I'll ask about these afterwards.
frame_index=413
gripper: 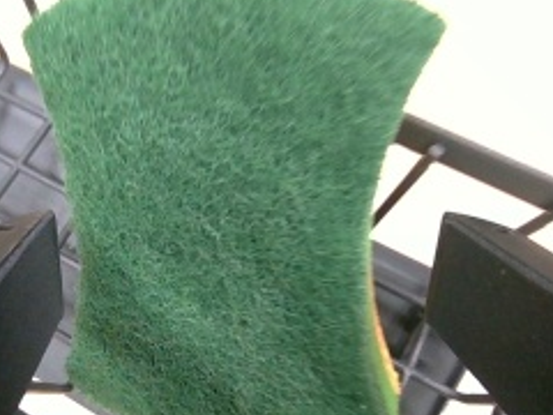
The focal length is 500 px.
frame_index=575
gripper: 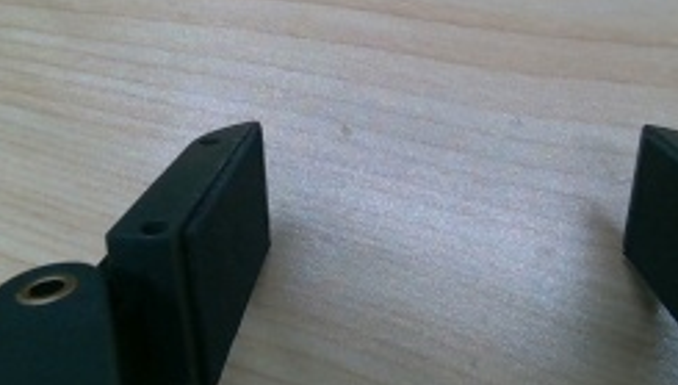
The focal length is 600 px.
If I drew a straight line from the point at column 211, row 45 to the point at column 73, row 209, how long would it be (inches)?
around 1.7 in
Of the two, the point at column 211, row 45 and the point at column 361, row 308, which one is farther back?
the point at column 211, row 45
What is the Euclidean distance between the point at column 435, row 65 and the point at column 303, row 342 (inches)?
around 2.4 in
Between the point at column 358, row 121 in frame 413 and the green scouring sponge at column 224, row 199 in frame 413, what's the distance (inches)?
around 1.1 in
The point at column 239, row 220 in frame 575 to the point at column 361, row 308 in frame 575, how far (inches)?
around 1.2 in
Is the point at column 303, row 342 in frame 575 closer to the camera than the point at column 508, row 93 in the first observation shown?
yes
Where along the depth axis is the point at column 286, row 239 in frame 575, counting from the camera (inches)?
around 4.3 in
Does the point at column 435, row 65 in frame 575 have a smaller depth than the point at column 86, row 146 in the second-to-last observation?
no
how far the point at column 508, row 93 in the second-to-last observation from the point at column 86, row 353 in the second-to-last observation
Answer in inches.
around 8.5 in
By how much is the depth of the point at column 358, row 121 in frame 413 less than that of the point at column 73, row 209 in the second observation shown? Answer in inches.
1.1 in
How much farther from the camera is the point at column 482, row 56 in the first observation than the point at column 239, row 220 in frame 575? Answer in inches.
6.5 in
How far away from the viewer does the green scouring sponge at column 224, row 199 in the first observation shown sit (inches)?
around 3.7 in
